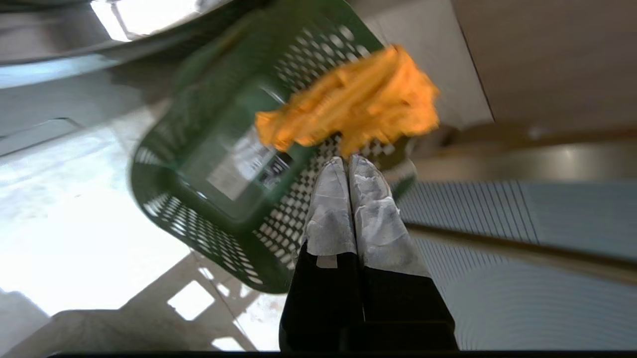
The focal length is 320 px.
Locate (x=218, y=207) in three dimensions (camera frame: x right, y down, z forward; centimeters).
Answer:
(-21.9, 6.5, 71.1)

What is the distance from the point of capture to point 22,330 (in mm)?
525

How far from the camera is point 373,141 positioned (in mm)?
554

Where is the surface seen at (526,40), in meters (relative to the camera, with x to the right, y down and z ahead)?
(0.518, -0.341, 0.803)

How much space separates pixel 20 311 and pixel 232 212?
382 millimetres

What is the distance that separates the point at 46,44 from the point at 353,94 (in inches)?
15.24

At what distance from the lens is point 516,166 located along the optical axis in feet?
1.329

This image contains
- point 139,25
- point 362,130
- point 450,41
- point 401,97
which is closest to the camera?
point 139,25

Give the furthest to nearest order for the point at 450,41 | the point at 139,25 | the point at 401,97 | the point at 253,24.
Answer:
the point at 450,41
the point at 401,97
the point at 253,24
the point at 139,25

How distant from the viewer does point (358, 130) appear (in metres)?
0.561

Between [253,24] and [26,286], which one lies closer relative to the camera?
[253,24]

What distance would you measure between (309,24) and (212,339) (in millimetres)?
641

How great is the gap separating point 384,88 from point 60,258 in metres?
0.603

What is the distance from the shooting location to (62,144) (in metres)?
0.551

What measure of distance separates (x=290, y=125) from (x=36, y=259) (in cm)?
50.0

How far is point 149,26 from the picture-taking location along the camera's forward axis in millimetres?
288

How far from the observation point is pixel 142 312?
0.608 metres

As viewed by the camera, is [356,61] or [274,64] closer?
[356,61]

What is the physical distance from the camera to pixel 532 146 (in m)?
0.388

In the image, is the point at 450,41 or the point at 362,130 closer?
the point at 362,130

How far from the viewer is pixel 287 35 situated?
53.8cm

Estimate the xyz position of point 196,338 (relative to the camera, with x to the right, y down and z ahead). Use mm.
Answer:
(-250, 332, 664)

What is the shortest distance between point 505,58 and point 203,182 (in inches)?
33.12
